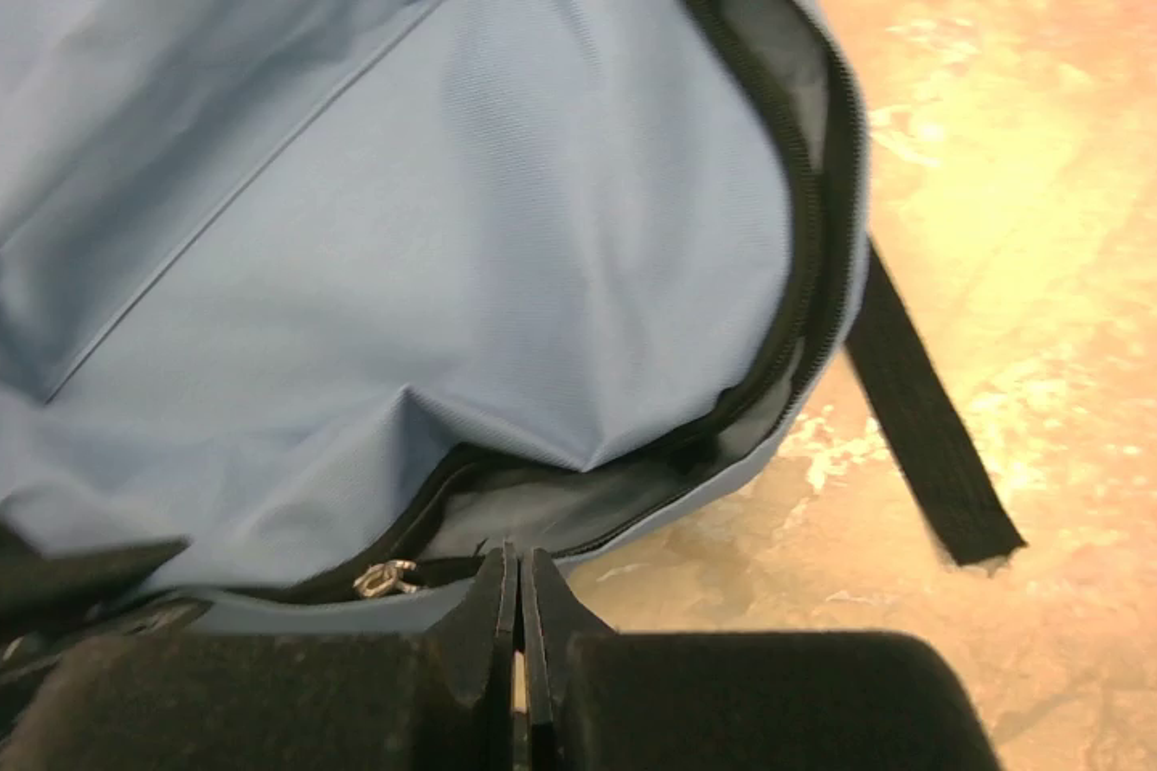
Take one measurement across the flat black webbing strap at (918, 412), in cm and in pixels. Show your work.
Actual span: about 2.6 cm
Edge pixels: (881, 431), (949, 397)
Span in pixels = sqrt((949 - 881)^2 + (431 - 397)^2) = 76 px
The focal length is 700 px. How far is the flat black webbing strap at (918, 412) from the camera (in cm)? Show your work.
Distance from the camera = focal length * actual span / span in pixels = 700 * 2.6 / 76 = 23.9 cm
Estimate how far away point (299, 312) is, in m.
0.240
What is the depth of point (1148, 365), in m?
0.236
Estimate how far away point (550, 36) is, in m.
0.218
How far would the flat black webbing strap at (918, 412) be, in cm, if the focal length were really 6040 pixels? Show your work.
Distance from the camera = focal length * actual span / span in pixels = 6040 * 2.6 / 76 = 206.6 cm
